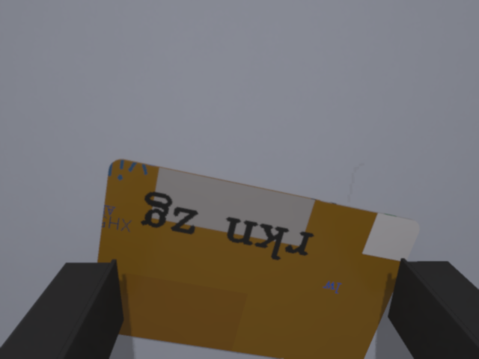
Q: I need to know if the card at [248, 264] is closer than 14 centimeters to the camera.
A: Yes.
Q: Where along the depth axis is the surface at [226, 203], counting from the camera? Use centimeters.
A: It's 8.8 centimeters away.
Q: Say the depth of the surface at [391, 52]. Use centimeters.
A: 7.9 centimeters from the camera.
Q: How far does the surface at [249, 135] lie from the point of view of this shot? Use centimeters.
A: Its depth is about 8.3 centimeters.
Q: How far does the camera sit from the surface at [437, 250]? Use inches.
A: Around 3.8 inches.
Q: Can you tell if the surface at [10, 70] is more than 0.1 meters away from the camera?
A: No.
